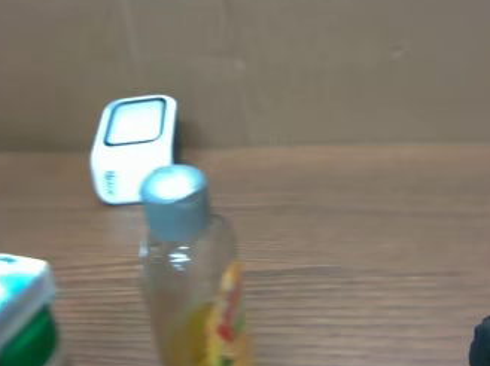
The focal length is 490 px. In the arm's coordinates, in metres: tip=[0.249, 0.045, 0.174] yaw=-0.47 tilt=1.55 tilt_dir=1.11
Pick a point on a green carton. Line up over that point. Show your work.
Green carton: at (14, 334)
Going straight down, the gripper lands: below the image
Offset right in the image ≈ -0.133 m
Offset up in the image ≈ 0.113 m
Image right, in the arm's axes = (cos(yaw), sin(yaw)) = (cos(-0.47), sin(-0.47)) = (0.892, -0.453)
Image up, in the arm's axes = (-sin(yaw), cos(yaw)) = (0.453, 0.892)
Move = offset right * image right + offset up * image up = -0.133 * (0.892, -0.453) + 0.113 * (0.453, 0.892) = (-0.067, 0.161) m
Goal = tip + move = (0.249, 0.045) + (-0.067, 0.161) = (0.182, 0.206) m
Distance to move = sqrt((-0.067)^2 + 0.161^2) = 0.174 m
Lined up before moving (within 0.02 m)? 0.174 >= 0.02, so no
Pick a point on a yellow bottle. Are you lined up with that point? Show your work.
Yellow bottle: at (194, 305)
Going straight down, the gripper lands: below the image
Offset right in the image ≈ -0.033 m
Offset up in the image ≈ 0.101 m
Image right, in the arm's axes = (cos(yaw), sin(yaw)) = (cos(-0.47), sin(-0.47)) = (0.892, -0.453)
Image up, in the arm's axes = (-sin(yaw), cos(yaw)) = (0.453, 0.892)
Move = offset right * image right + offset up * image up = -0.033 * (0.892, -0.453) + 0.101 * (0.453, 0.892) = (0.016, 0.105) m
Goal = tip + move = (0.249, 0.045) + (0.016, 0.105) = (0.265, 0.150) m
Distance to move = sqrt(0.016^2 + 0.105^2) = 0.106 m
Lined up (within 0.02 m)? 0.106 >= 0.02, so no
